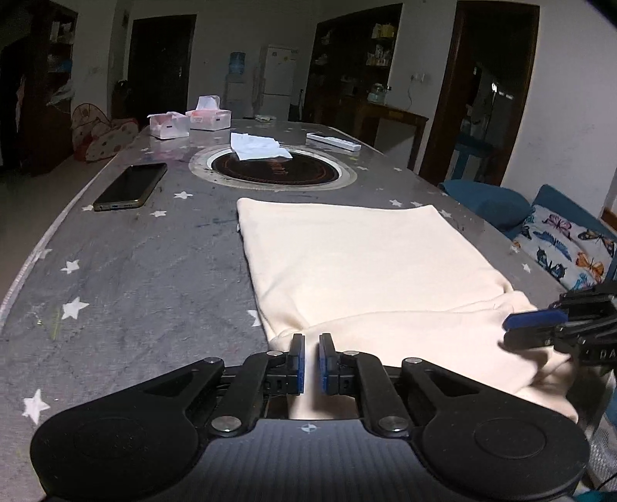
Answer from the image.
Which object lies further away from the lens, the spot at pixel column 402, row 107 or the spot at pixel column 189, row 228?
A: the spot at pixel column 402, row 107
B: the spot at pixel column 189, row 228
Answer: A
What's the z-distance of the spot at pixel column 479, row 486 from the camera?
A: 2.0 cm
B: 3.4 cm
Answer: B
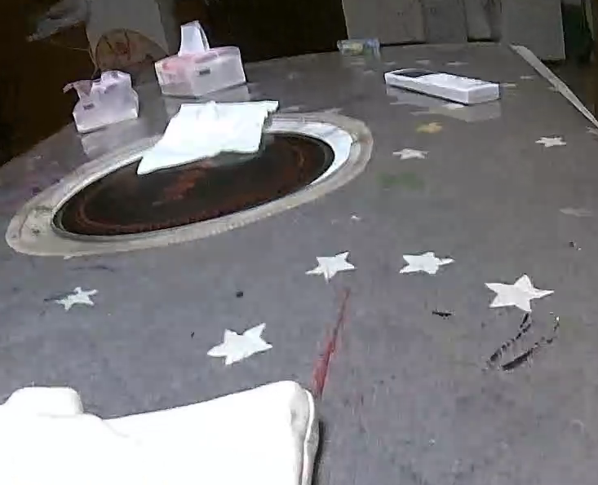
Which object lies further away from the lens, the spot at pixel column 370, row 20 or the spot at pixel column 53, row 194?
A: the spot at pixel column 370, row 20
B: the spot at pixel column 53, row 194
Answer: A
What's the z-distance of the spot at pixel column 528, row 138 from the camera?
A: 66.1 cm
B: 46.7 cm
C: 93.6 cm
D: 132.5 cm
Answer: B
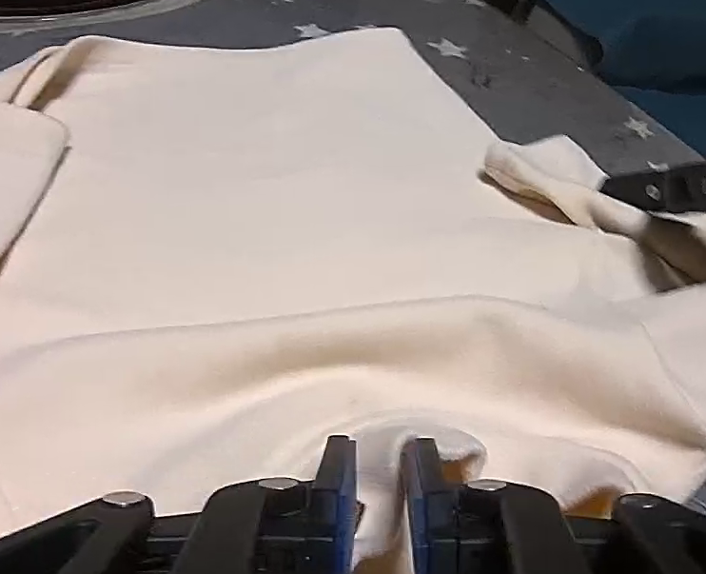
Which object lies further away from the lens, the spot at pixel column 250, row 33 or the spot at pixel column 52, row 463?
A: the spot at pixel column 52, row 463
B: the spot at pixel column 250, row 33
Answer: B
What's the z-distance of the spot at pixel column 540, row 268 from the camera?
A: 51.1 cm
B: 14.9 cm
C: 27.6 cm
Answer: C
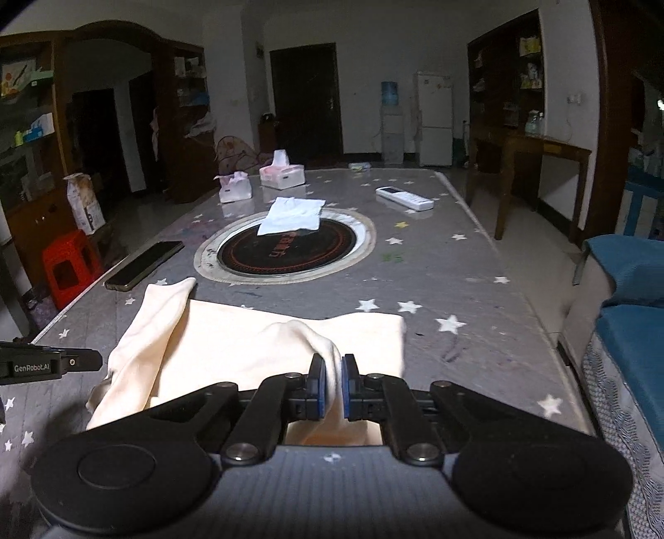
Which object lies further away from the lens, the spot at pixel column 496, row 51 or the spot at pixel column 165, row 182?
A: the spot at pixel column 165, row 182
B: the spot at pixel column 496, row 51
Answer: A
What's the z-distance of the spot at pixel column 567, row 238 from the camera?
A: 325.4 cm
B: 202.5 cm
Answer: B
